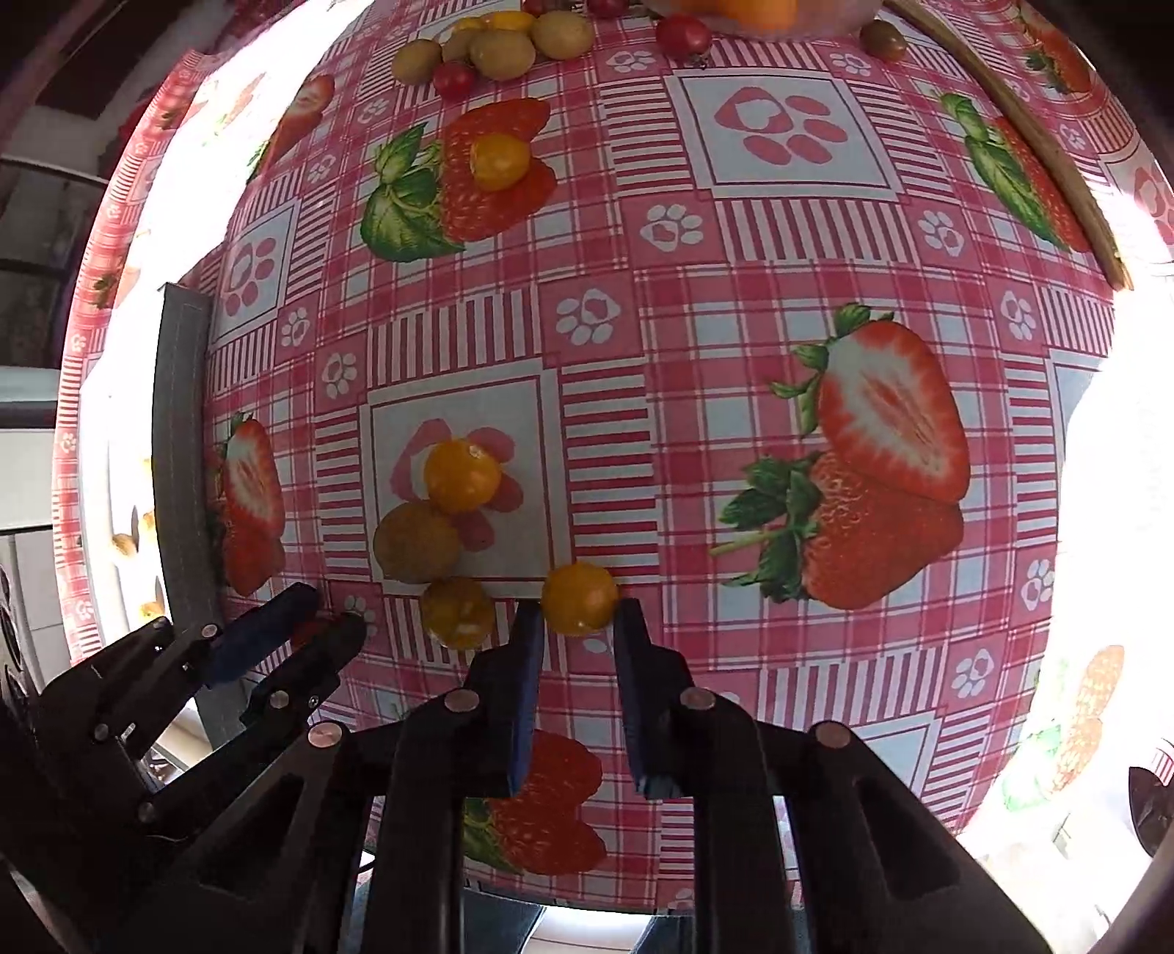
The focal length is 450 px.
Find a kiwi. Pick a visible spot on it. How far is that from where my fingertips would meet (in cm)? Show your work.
Where the fingertips would meet: at (579, 625), depth ≈ 12.9 cm
Kiwi: at (417, 541), depth ≈ 12.3 cm
Ahead = object depth − fingertip depth = 12.3 − 12.9 = -0.6 cm
Right of the fingertips ≈ -4.6 cm
Down from the fingertips ≈ -2.5 cm
Total distance = √(ahead² + right² + down²) = √((-0.6)² + (-4.6)² + (-2.5)²) = 5.3 cm
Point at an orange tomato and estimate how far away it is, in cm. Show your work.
Position in the image: (578, 599)
Edges: (568, 564), (591, 634)
Size in pixels = √((591 − 568)² + (634 − 564)²) = 74 px
Real size ≈ 2.0 cm
Depth = focal length × real size / size in pixels = 450 × 2.0 / 74 = 12.2 cm
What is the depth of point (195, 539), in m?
0.170
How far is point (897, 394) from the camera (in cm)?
10.5
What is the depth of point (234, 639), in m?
0.123
